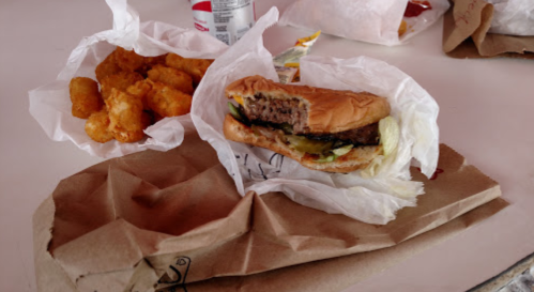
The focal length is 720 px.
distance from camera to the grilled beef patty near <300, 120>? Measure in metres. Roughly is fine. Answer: 0.52
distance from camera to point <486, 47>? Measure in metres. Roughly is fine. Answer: 0.66
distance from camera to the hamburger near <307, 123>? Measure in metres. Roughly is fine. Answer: 0.50
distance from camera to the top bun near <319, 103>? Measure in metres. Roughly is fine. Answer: 0.51
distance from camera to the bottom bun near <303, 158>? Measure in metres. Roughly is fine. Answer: 0.51
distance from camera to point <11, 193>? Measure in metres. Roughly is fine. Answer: 0.53
